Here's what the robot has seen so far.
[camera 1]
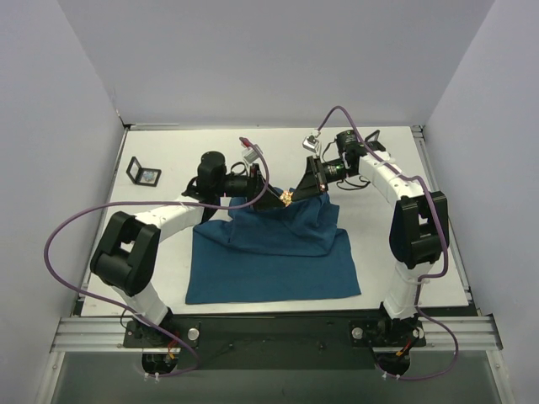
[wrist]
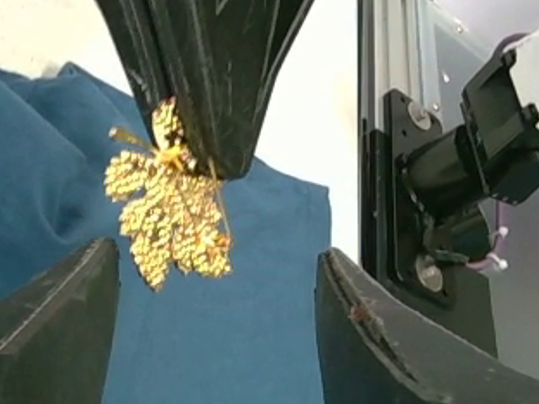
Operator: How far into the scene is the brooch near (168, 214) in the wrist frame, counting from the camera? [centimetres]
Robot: 14.3 cm
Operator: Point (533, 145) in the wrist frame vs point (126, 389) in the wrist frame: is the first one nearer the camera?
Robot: no
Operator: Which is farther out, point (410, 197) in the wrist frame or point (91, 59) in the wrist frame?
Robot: point (410, 197) in the wrist frame
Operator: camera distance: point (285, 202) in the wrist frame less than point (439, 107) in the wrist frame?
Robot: yes
